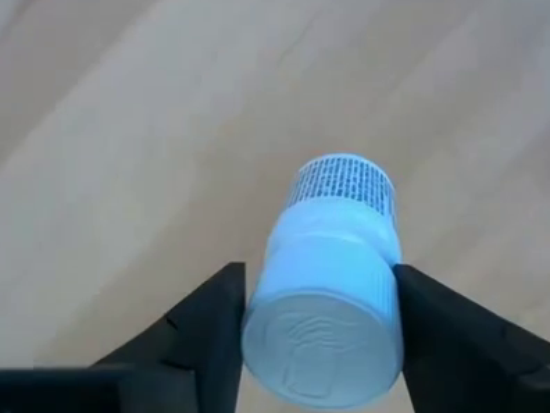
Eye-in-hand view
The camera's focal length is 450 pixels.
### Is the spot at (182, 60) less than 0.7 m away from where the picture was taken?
yep

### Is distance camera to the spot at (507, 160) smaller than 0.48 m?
yep

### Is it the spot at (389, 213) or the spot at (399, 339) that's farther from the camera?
the spot at (389, 213)

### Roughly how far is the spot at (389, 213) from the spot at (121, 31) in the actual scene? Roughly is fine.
approx. 0.21 m

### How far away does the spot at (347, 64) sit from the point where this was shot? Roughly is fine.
approx. 0.28 m

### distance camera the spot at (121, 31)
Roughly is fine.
approx. 0.26 m

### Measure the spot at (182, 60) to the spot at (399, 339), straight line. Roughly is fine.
approx. 0.23 m

